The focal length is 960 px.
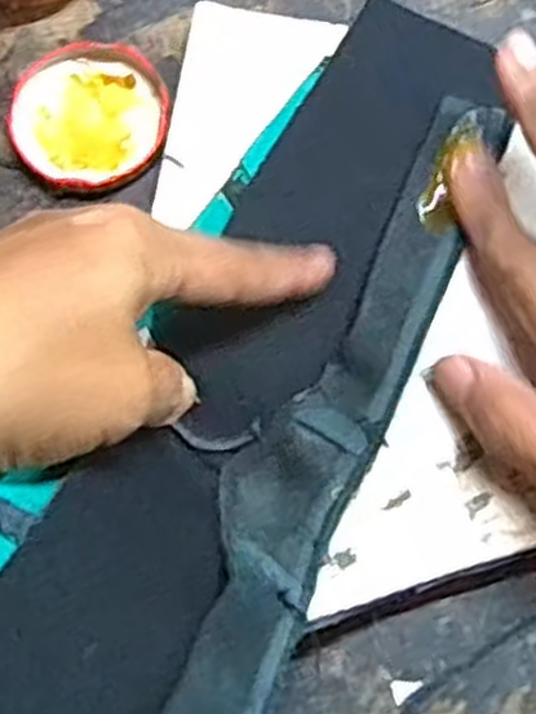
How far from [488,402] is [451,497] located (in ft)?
0.12

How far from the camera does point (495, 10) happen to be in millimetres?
371

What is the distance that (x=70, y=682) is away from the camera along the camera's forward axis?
0.665ft

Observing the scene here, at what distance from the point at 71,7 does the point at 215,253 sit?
6.49 inches

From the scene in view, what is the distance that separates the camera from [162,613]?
0.23m

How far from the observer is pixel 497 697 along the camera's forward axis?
317 millimetres

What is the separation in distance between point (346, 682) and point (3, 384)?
0.544 ft

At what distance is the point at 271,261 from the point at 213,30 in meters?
0.11

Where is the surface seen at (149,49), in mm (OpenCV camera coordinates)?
(-47, -122, 367)

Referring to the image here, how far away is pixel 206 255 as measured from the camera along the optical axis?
0.26 m

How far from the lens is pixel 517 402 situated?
0.938 ft

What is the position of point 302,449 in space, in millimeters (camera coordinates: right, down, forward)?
(10, 27, 298)

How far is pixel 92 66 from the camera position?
36.2cm

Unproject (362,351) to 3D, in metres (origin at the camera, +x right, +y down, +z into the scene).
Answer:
(0.029, -0.003, 0.306)

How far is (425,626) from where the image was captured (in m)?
0.32

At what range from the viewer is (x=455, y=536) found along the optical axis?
305 millimetres
